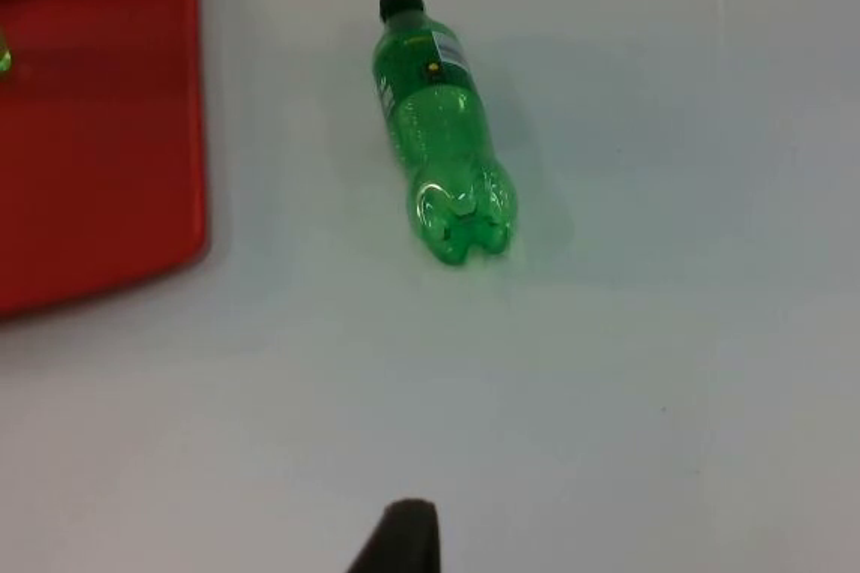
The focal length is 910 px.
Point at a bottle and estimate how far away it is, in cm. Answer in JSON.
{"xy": [461, 203], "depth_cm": 48.7}
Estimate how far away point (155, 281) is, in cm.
52.5
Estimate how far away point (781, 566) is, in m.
0.40
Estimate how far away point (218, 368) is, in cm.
48.1
